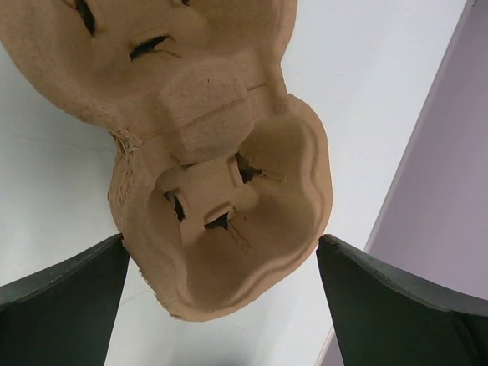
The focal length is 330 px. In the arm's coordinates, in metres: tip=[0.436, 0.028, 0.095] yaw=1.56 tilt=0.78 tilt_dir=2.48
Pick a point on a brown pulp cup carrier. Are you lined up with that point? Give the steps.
Brown pulp cup carrier: pixel (219, 195)
Going straight down, the gripper lands at: (192, 220)
Offset right in the image ≈ 0.017 m
Offset up in the image ≈ 0.010 m
Image right, in the arm's axes = (cos(yaw), sin(yaw)) = (cos(1.56), sin(1.56)) = (0.011, 1.000)
Image up, in the arm's axes = (-sin(yaw), cos(yaw)) = (-1.000, 0.011)
Move = offset right × image right + offset up × image up = 0.017 × (0.011, 1.000) + 0.010 × (-1.000, 0.011) = (-0.010, 0.017) m
Goal = tip + move = (0.436, 0.028) + (-0.010, 0.017) = (0.426, 0.045) m
Length of the move = √((-0.010)² + 0.017²) = 0.01972 m
Lined up (within 0.02 m)? 0.01972 < 0.02, so yes
